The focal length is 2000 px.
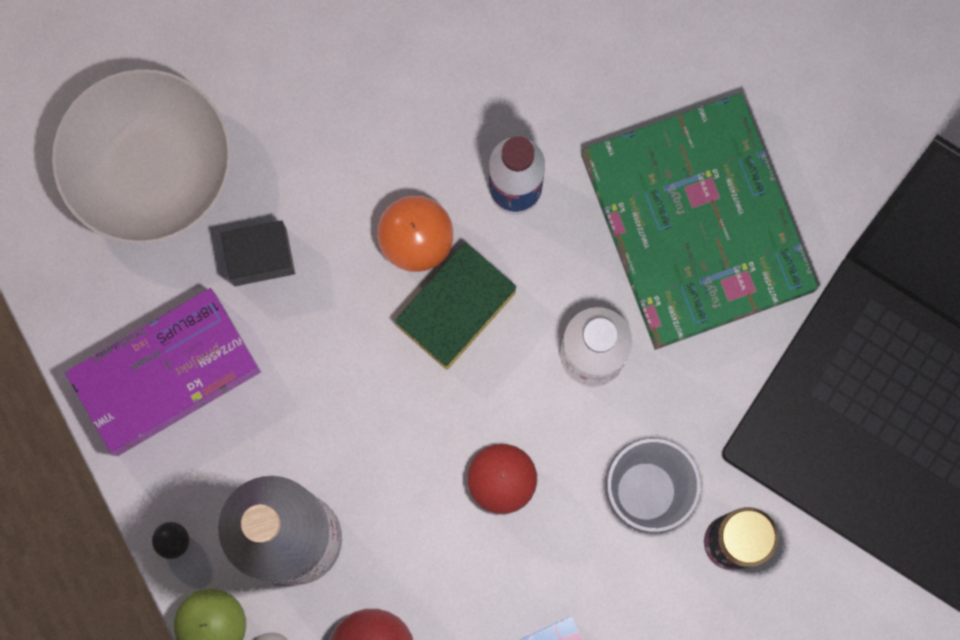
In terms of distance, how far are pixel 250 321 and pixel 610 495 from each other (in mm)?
396

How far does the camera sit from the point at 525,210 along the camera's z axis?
6.376ft

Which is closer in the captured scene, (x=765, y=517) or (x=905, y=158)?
(x=765, y=517)

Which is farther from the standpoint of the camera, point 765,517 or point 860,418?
point 860,418

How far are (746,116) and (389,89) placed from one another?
0.351 metres

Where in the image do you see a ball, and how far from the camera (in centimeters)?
[170, 540], 187.5 centimeters

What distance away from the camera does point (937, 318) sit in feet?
6.323

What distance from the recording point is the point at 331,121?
1.971 meters

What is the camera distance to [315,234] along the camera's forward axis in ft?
6.410

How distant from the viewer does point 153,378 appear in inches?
74.48

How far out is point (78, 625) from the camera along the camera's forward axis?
266.0 centimetres

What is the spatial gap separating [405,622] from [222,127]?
0.505 meters

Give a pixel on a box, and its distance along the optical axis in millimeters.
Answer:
[698,221], 1924 millimeters

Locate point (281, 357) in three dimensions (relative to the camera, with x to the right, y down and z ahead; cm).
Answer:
(-19.2, 3.6, 193.6)

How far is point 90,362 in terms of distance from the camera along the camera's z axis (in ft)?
6.215

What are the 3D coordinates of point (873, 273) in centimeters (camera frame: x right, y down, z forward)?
(38.1, -4.5, 193.3)

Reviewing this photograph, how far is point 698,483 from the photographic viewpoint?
1820 millimetres

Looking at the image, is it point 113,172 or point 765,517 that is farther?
point 113,172

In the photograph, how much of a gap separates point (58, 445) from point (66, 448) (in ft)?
0.038
